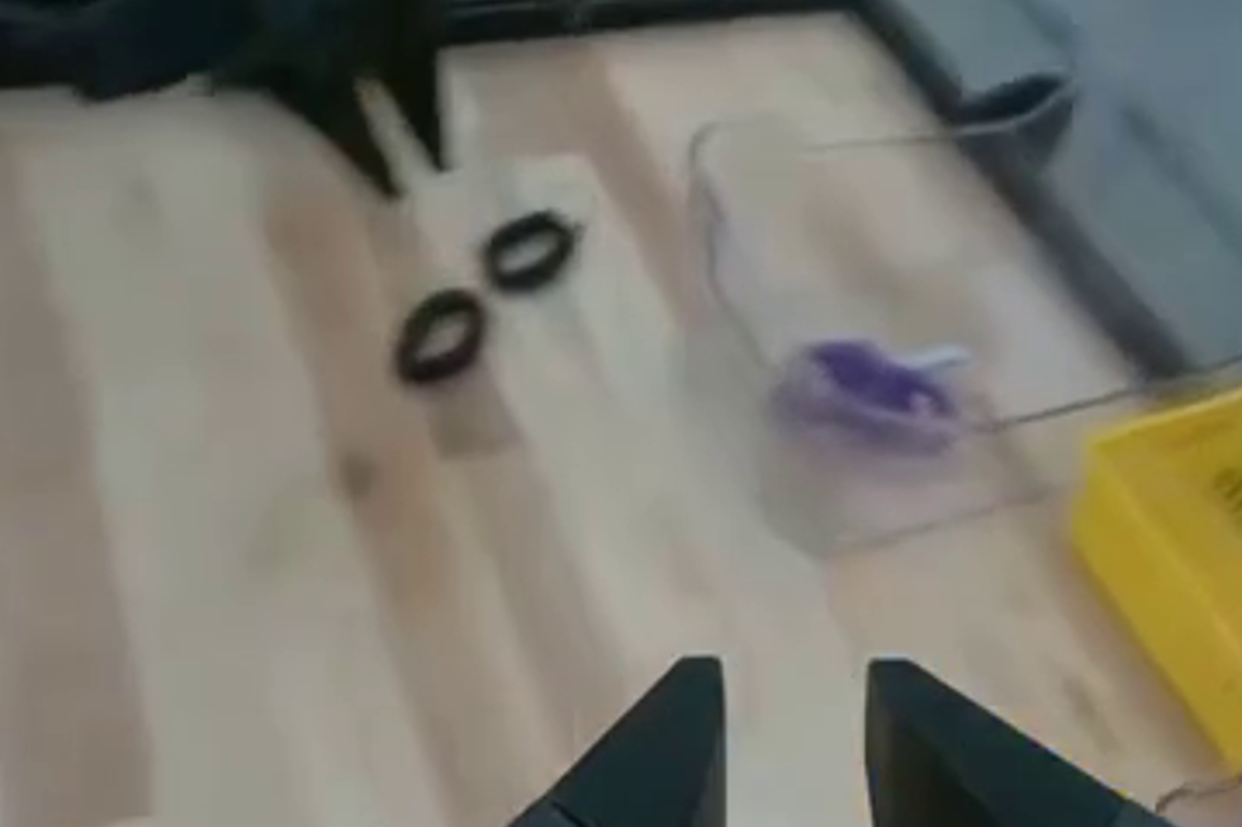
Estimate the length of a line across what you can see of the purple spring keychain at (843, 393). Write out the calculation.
Physical size: about 8.2 cm
Edges: (780, 388), (956, 402)
Size in the image = sqrt((956 - 780)^2 + (402 - 388)^2) = 177 px
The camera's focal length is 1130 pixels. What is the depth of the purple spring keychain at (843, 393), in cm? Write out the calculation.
Depth = focal length * physical size / size in the image = 1130 * 8.2 / 177 = 52.4 cm
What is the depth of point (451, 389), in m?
0.498
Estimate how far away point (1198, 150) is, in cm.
229.2
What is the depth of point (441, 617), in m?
0.432
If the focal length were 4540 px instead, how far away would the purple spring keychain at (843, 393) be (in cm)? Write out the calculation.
Depth = focal length * physical size / size in the image = 4540 * 8.2 / 177 = 210.3 cm
